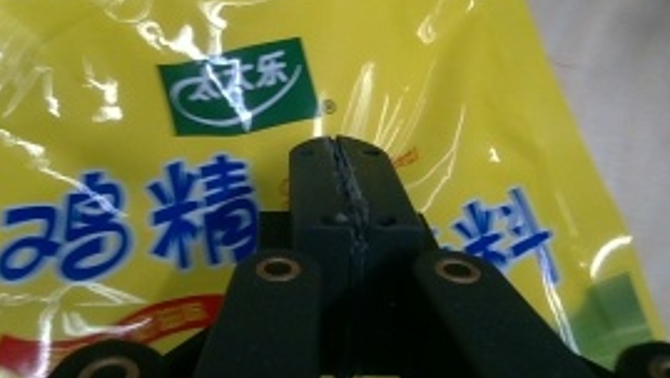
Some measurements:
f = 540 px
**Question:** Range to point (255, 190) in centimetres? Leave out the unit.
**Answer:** 9.4

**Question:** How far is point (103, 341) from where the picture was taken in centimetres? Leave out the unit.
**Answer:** 6.0

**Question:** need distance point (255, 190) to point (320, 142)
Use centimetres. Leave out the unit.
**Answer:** 1.5

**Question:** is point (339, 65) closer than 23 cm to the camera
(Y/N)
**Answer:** Y

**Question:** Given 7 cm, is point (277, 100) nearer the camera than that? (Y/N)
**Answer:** N

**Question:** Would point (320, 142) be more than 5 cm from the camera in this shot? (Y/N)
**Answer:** Y

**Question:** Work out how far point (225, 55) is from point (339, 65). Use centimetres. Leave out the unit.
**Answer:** 2.2

